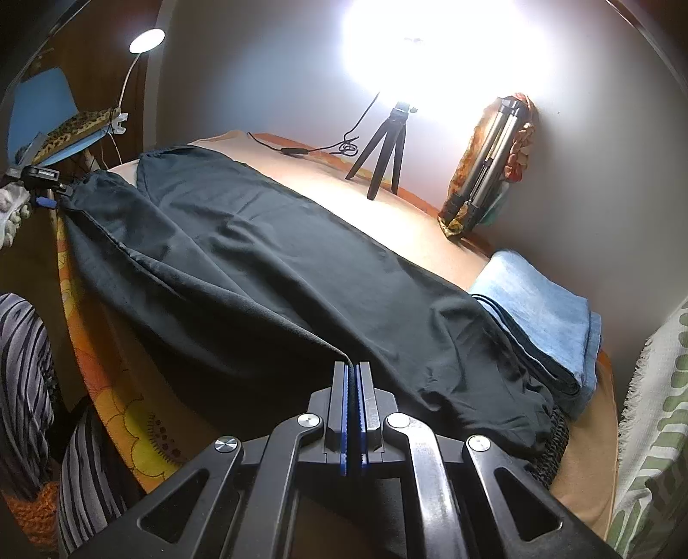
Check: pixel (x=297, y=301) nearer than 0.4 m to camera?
Yes.
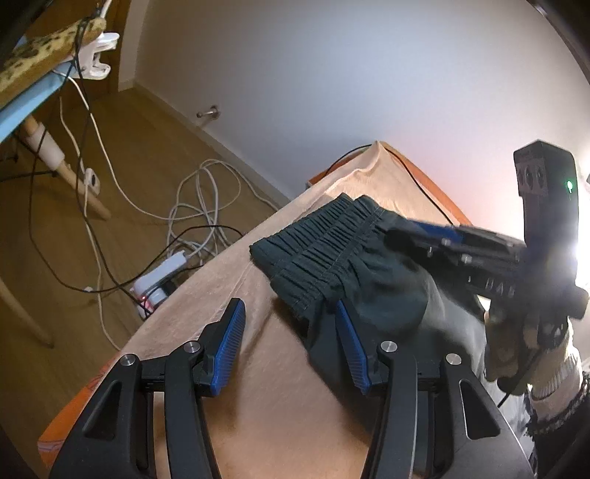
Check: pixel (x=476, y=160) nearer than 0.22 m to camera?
No.
